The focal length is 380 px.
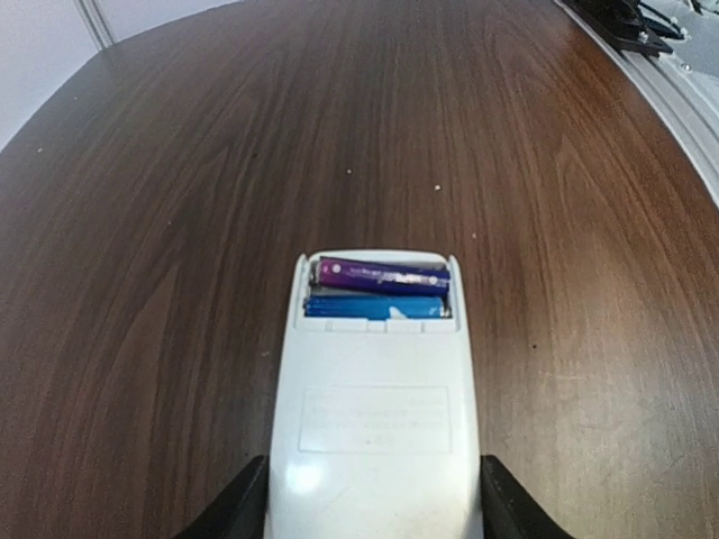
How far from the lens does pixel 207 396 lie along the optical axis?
0.395 feet

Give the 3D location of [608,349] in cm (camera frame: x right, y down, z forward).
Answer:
(8.3, 2.4, 11.2)

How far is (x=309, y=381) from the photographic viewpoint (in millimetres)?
92

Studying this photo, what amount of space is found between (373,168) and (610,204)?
112 millimetres

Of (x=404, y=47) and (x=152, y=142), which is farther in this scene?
(x=404, y=47)

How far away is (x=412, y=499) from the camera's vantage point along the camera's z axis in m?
0.072

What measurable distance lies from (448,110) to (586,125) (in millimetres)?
81

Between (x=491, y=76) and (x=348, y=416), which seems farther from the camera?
(x=491, y=76)

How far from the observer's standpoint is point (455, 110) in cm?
19.2

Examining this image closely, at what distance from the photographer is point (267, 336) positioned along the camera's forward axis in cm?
13.1

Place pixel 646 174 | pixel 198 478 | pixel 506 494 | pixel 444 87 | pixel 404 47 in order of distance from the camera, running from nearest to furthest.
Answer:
pixel 506 494 → pixel 198 478 → pixel 646 174 → pixel 444 87 → pixel 404 47

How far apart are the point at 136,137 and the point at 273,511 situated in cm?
27.1

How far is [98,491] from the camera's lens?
10.2 cm

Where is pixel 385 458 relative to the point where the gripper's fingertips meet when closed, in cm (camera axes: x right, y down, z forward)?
(0.3, -1.3, -1.4)

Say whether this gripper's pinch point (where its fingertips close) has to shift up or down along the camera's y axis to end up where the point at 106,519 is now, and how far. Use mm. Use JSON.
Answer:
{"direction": "down", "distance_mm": 34}

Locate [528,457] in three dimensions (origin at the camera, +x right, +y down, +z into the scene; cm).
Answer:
(4.8, 5.3, 9.8)

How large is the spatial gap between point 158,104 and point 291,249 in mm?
221

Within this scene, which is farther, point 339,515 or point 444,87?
point 444,87

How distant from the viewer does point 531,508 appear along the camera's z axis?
0.198 ft

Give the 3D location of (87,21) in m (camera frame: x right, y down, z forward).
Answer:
(-0.503, -0.462, 0.433)

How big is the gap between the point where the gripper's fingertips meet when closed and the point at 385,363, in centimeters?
3.2

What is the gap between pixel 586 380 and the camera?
108mm

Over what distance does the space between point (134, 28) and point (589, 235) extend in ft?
2.458

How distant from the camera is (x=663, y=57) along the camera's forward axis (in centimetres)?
23.0

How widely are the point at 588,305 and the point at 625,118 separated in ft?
0.476

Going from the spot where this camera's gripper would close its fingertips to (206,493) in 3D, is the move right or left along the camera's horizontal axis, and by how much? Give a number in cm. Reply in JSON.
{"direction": "left", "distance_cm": 5.4}

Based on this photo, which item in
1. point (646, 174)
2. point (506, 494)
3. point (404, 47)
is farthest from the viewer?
point (404, 47)
